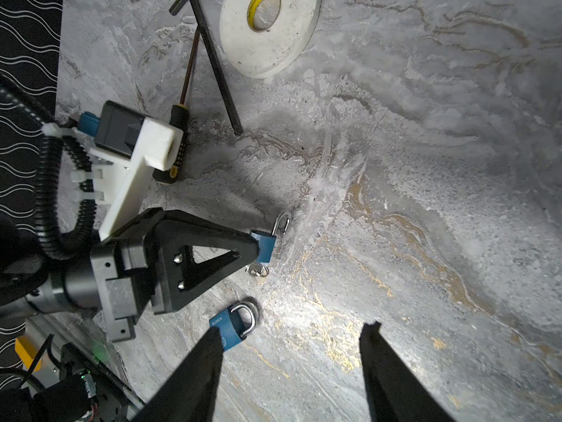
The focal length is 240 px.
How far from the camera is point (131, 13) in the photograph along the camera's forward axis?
0.365 metres

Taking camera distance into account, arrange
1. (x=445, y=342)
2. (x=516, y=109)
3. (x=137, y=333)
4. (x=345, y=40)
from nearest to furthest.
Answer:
(x=516, y=109), (x=445, y=342), (x=345, y=40), (x=137, y=333)

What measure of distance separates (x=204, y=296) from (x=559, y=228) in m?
0.327

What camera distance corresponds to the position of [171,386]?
68mm

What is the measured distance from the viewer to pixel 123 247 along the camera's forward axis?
6.15 inches

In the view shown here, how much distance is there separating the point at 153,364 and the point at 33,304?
0.233 m

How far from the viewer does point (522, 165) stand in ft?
0.499

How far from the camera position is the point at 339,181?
0.701ft

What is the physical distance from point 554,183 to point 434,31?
0.431 feet

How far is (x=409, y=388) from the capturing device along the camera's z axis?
6.2cm

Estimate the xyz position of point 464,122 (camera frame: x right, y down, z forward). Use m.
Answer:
(0.136, -0.061, 0.167)

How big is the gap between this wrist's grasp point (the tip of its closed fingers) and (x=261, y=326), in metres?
0.179

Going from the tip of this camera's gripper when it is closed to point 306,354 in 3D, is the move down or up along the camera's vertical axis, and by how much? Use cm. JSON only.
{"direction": "down", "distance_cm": 8.4}

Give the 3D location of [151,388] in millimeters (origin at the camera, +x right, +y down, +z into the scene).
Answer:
(-186, 239, 354)

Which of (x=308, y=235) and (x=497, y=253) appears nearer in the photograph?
(x=497, y=253)

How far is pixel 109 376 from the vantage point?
405mm

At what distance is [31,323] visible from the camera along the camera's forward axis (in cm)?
55.1

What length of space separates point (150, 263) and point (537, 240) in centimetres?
26.2

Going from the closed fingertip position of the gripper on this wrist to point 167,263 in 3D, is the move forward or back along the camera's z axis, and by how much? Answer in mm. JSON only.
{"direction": "forward", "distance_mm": 87}

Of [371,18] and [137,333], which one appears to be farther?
[137,333]

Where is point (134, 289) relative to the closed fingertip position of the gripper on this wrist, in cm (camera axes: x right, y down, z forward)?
(-9.8, -0.1, 6.3)

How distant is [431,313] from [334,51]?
226mm

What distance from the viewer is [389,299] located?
19.6cm

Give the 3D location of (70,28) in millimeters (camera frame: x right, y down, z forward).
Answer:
(-401, -327, 460)

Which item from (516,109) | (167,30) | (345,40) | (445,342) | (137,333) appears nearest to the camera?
(516,109)

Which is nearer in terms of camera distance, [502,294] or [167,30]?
[502,294]

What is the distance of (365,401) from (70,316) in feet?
1.786
